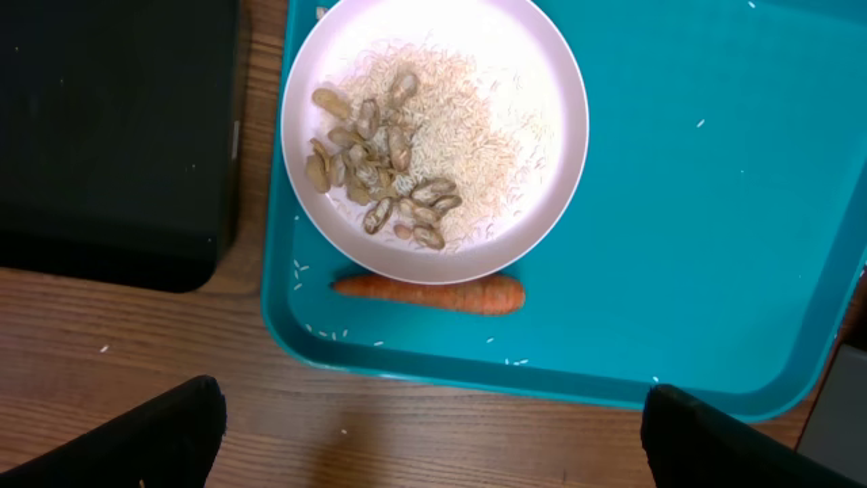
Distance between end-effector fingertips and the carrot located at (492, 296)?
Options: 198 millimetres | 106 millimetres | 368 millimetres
198 millimetres
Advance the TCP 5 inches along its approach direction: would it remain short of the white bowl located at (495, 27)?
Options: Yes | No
Yes
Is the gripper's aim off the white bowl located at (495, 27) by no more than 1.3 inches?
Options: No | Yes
No
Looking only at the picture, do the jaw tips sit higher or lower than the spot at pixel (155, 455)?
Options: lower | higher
higher
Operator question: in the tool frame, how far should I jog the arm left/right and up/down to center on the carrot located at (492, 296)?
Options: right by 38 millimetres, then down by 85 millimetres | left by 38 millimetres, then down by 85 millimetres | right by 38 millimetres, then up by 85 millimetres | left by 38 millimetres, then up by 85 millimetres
right by 38 millimetres, then down by 85 millimetres
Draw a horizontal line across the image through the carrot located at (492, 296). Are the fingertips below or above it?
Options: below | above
below
